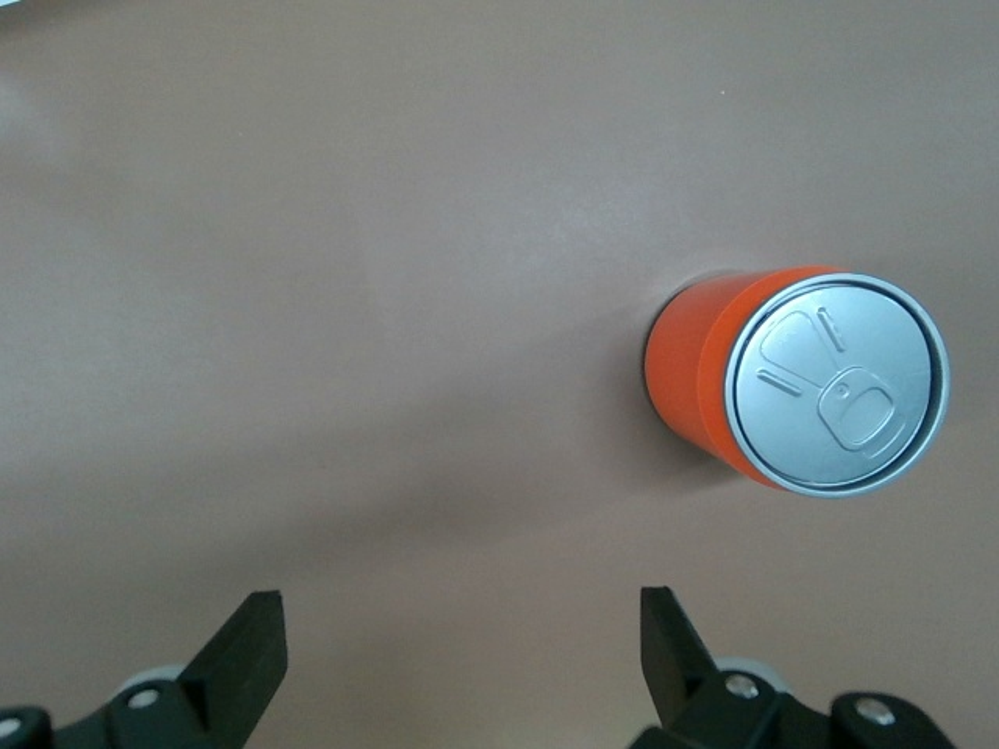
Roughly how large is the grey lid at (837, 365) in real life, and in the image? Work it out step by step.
Physical size: about 16.4 cm
Edge pixels: (837, 273), (837, 495)
Size in the image = 495 - 273 = 222 px
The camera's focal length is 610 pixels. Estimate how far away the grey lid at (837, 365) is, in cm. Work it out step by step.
Depth = focal length * physical size / size in the image = 610 * 16.4 / 222 = 45.1 cm
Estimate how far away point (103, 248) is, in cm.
60.9
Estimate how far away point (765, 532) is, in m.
0.660
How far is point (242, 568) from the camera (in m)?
0.653
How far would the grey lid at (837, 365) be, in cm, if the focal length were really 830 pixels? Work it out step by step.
Depth = focal length * physical size / size in the image = 830 * 16.4 / 222 = 61.3 cm
